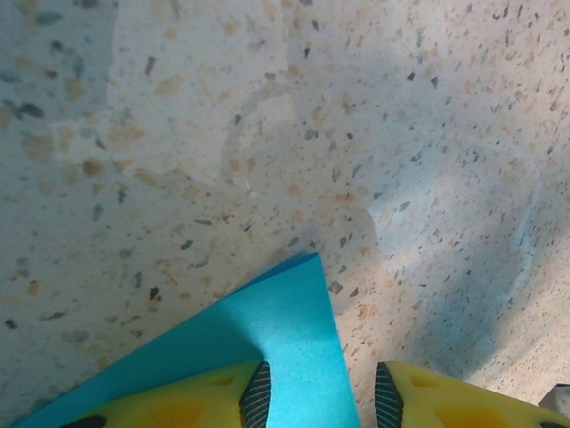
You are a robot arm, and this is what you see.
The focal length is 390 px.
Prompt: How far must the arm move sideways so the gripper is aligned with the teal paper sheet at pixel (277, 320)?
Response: 1 centimeter left

